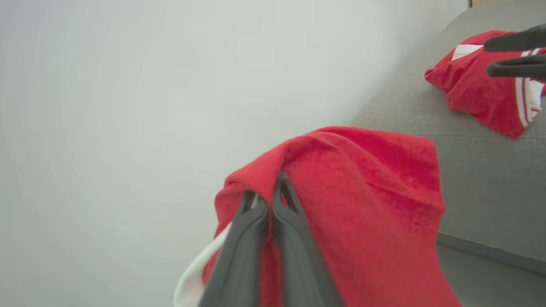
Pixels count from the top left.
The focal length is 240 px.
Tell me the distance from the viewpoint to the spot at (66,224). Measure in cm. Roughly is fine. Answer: 44 centimeters
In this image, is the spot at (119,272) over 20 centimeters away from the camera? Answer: yes
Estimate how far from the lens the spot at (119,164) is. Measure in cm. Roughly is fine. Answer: 48 centimeters
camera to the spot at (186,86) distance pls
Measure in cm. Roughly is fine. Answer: 54 centimeters
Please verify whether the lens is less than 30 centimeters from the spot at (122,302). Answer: no
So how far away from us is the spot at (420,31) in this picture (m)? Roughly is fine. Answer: 1.16 meters
